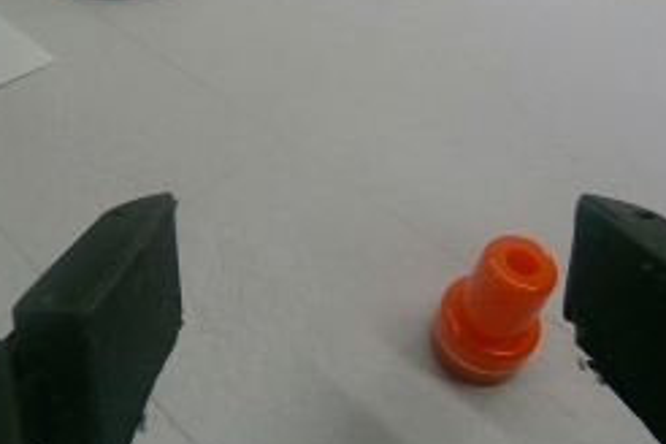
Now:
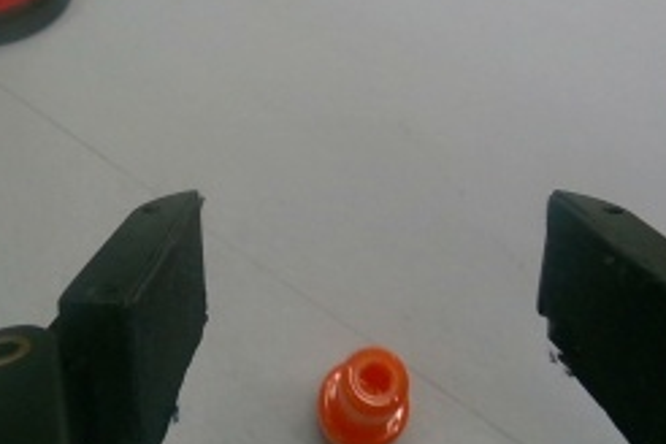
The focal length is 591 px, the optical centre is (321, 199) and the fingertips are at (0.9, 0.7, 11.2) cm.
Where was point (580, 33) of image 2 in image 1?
out of view
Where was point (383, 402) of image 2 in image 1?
[531, 285]
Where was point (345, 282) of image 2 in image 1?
[456, 220]
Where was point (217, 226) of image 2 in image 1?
[322, 157]
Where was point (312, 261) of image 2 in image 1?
[421, 198]
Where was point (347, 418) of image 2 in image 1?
[477, 321]
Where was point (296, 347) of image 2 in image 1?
[407, 272]
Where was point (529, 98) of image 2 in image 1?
[637, 92]
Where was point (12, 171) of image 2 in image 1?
[122, 93]
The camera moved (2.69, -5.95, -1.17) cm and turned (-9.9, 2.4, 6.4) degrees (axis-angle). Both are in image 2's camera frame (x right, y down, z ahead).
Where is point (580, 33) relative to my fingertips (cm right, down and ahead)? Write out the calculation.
Match in image 1: out of view, so can't triangulate
Depth: about 27.6 cm
Right of the camera = (x - centre x) * depth / focal length = (580 - 321) * 27.6 / 591 = 12.1 cm
Down from the camera = (y - centre y) * depth / focal length = (33 - 199) * 27.6 / 591 = -7.8 cm
From the fingertips = (right, down, depth) - fingertips = (12.1, -7.8, 27.6) - (0.9, 0.7, 11.2) = (11.2, -8.5, 16.4) cm
Between the fingers? no
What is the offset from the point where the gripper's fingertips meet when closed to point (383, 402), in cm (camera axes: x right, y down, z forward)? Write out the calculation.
Match in image 1: (531, 285)
Lens distortion: small
Corrected for the turn = (531, 285) rotated by (9.9, -2.4, -6.4) degrees = (505, 160)
Parallax in y = 160 - 402 = -242 px
Pixels from centre = 160 - 199 = -39 px
Depth = (focal length * move down - pixels from centre * move ahead) / parallax = (591 * (-5.95) - (-39) * (-1.17)) / (-242) = (-3516.45 - 45.63) / (-242) = -3562.08 / (-242) = 14.7 cm
Right of the camera = (x - centre x) * depth / focal length = (383 - 321) * 14.7 / 591 = 1.5 cm
Down from the camera = (y - centre y) * depth / focal length = (402 - 199) * 14.7 / 591 = 5.0 cm
From the fingertips = (right, down, depth) - fingertips = (1.5, 5.0, 14.7) - (0.9, 0.7, 11.2) = (0.6, 4.3, 3.5) cm
Between the fingers? no
